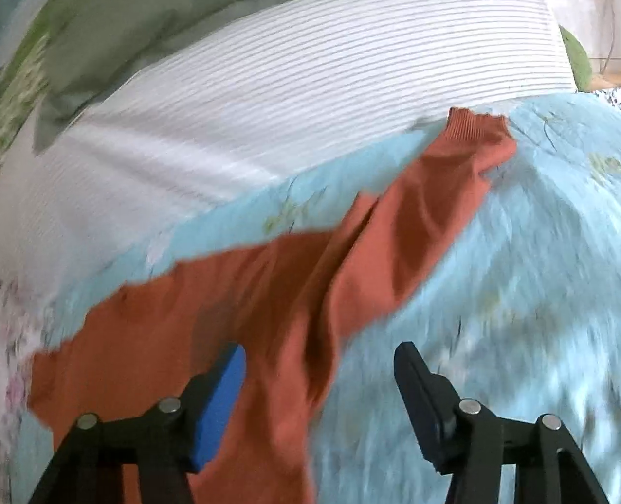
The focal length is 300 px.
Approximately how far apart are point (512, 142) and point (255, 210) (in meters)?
0.350

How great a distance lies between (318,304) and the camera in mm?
243

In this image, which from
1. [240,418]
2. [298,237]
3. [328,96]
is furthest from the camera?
[328,96]

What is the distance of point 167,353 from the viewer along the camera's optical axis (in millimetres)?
337

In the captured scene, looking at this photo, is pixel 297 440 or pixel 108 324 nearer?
pixel 297 440

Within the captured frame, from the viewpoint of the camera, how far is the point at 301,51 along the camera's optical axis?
333 mm

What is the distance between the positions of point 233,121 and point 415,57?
267mm

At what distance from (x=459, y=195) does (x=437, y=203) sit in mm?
22

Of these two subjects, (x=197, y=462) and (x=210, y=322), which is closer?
(x=197, y=462)

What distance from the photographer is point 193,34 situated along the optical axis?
1.037 ft

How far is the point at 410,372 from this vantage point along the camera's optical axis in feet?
0.301

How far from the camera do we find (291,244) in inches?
12.61

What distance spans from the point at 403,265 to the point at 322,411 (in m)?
0.137

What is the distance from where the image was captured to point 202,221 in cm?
45.4

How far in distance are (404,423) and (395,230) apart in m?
0.165

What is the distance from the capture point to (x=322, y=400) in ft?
0.690

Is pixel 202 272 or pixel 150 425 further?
pixel 202 272

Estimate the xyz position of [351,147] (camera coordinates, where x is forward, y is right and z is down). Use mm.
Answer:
(410, 57, -150)

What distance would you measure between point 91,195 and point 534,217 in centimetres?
60.5

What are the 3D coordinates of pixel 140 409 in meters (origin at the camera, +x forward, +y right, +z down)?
(0.298, -0.217, 0.195)

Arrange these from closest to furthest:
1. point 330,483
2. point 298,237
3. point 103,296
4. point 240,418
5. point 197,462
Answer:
point 197,462, point 330,483, point 240,418, point 298,237, point 103,296

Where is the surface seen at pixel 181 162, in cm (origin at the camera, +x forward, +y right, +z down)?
(40.1, -19.0, -13.5)

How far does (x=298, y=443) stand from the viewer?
0.192 m
